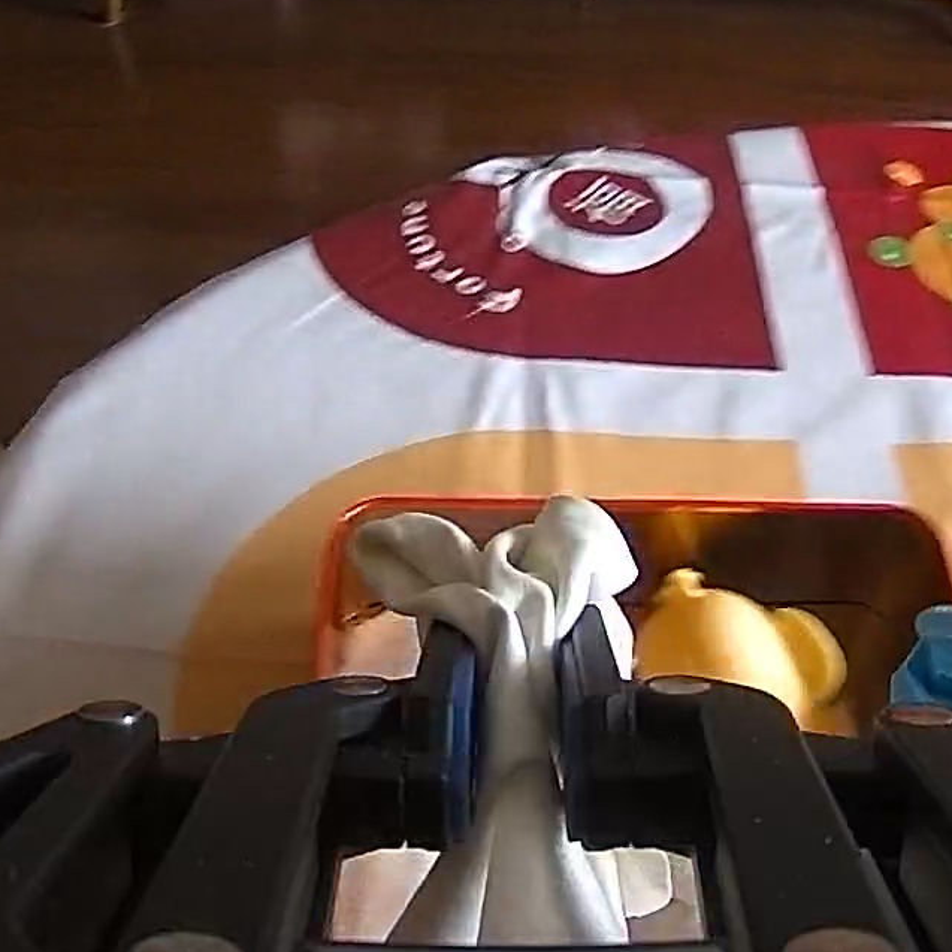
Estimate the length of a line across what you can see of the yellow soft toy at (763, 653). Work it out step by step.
Real size ≈ 6.0 cm
Edges: (643, 616), (846, 679)
Size in pixels = √((846 − 643)² + (679 − 616)²) = 213 px
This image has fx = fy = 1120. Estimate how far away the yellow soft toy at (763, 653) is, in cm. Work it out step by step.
Depth = focal length × real size ÷ size in pixels = 1120 × 6.0 ÷ 213 = 31.5 cm
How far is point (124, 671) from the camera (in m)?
0.340
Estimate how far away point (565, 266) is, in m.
0.501
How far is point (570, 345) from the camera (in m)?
0.464
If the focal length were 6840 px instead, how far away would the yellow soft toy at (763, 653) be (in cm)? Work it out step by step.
Depth = focal length × real size ÷ size in pixels = 6840 × 6.0 ÷ 213 = 192.7 cm
